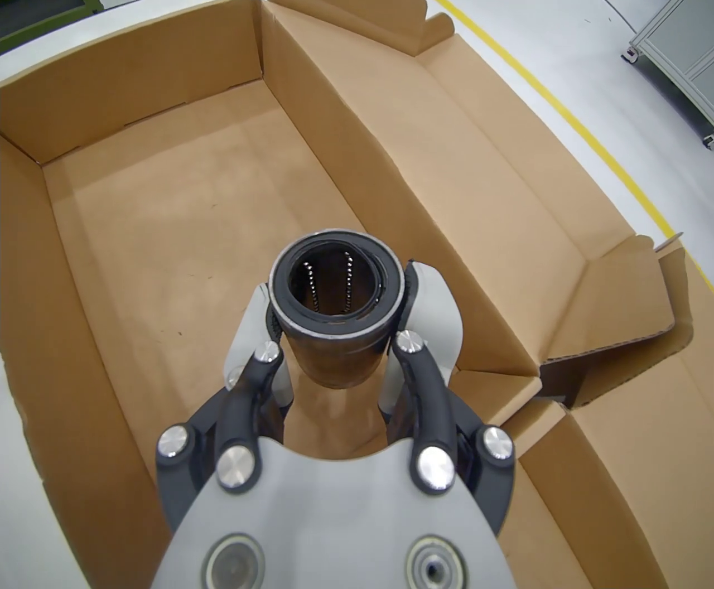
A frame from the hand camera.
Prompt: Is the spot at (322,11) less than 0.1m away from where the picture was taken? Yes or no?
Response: No.

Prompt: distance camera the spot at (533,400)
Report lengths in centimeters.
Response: Roughly 12.9cm from the viewpoint.

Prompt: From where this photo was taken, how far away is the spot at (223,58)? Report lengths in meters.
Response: Approximately 0.214m.

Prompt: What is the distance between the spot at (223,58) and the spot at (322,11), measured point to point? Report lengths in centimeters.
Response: 9.4cm or so.

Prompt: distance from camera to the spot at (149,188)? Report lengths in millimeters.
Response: Close to 204mm.

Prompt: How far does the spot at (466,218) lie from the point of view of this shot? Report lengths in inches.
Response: About 6.3in from the camera.

